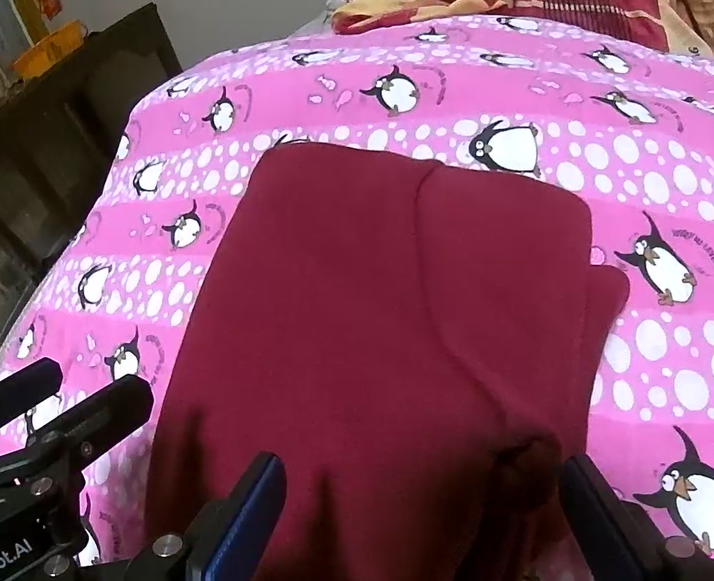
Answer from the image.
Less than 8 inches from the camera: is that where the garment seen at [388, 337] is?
Yep.
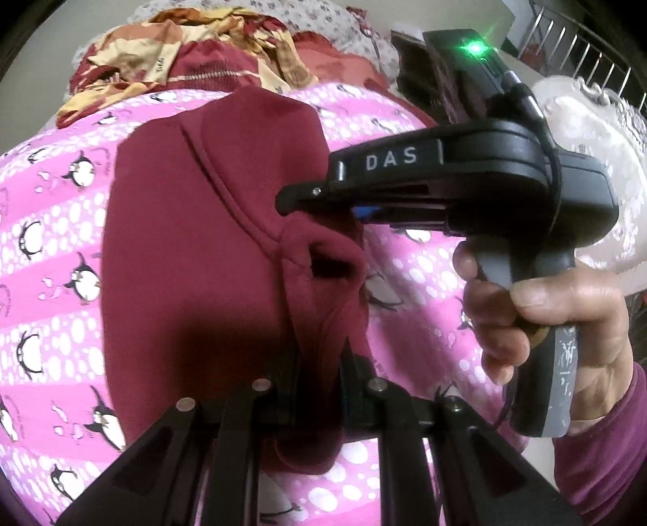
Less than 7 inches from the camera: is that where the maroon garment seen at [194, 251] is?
Yep.
